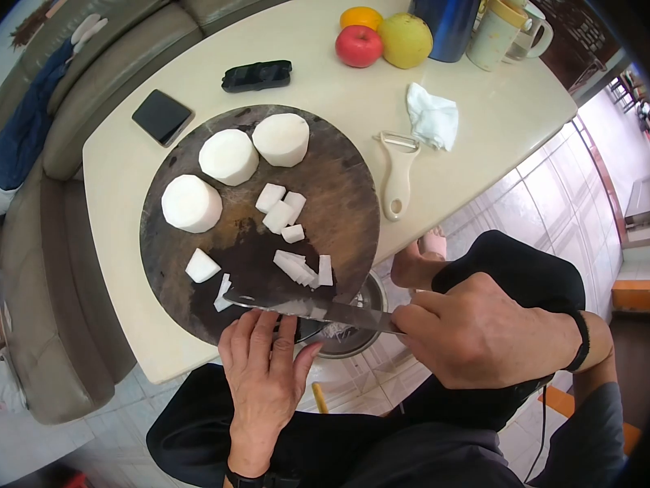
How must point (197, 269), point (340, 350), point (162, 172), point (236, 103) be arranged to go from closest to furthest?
point (197, 269) → point (162, 172) → point (236, 103) → point (340, 350)

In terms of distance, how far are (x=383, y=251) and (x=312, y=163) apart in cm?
13.3

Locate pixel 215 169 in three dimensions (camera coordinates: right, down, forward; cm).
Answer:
(-11.5, -8.1, 24.2)

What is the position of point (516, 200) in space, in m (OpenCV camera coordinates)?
(0.749, -0.178, 0.752)

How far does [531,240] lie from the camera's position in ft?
2.401

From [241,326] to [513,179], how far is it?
1.060 metres

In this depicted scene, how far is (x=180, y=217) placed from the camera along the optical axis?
23.6 centimetres

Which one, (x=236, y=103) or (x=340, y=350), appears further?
(x=340, y=350)

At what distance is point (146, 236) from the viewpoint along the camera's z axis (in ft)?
0.904

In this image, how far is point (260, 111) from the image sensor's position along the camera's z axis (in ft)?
0.945

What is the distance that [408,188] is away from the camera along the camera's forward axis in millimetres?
296

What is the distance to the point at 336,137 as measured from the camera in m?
0.277

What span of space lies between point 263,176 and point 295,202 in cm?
5.4

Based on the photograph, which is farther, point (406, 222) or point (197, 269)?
point (406, 222)

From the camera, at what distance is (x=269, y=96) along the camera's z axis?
33.9cm

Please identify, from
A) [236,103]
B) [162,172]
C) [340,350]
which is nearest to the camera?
[162,172]

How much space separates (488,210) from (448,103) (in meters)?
0.613

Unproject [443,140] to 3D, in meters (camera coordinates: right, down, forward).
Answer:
(0.163, -0.142, 0.294)

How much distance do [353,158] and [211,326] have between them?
9.98 inches

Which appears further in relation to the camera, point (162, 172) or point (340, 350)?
point (340, 350)

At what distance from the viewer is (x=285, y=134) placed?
0.778ft

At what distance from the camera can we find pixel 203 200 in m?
0.241

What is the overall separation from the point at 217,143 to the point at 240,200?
0.239ft
